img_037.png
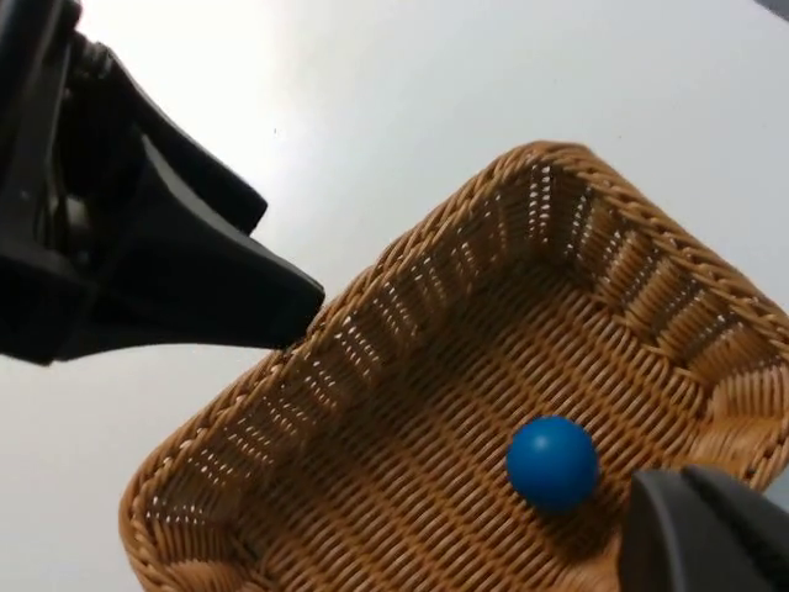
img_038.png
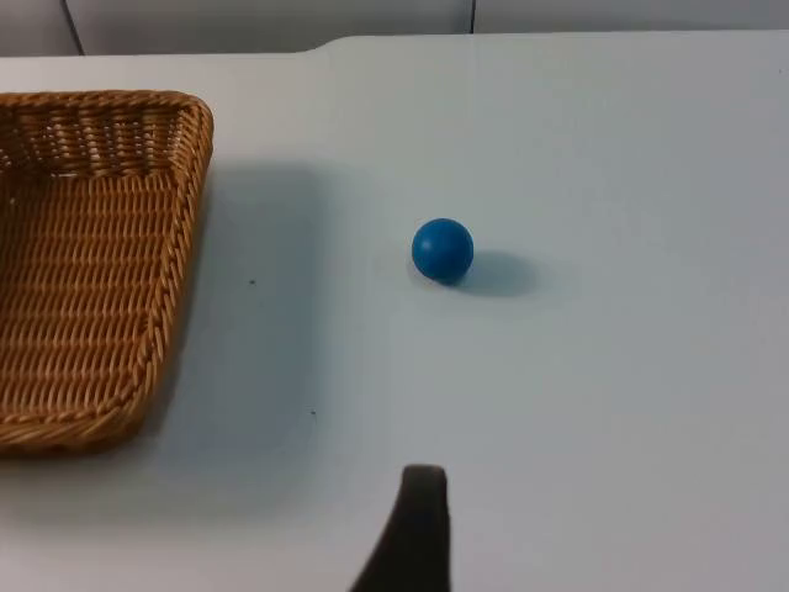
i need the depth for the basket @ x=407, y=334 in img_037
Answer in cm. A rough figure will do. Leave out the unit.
41
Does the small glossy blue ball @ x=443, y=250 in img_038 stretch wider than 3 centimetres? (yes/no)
Yes
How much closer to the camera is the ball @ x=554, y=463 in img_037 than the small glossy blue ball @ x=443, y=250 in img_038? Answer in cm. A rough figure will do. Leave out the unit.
14
